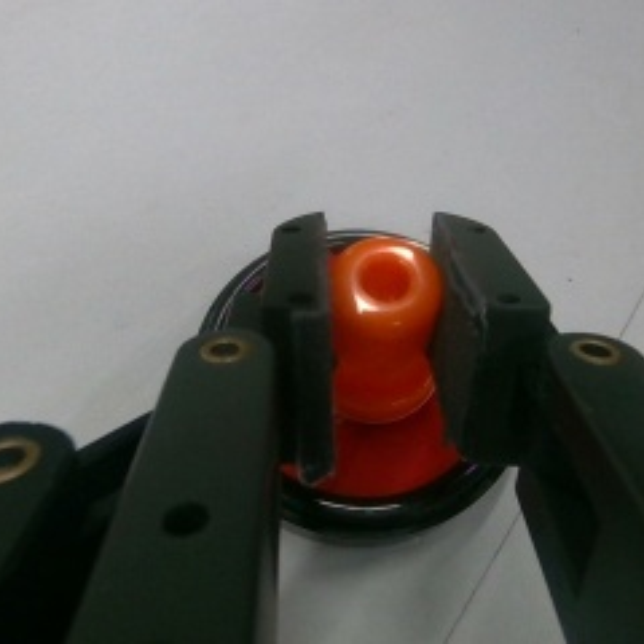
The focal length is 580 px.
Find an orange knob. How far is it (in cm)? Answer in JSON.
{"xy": [382, 272], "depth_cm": 9.7}
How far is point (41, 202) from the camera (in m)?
0.152
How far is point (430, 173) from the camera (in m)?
0.162
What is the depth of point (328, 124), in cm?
17.1
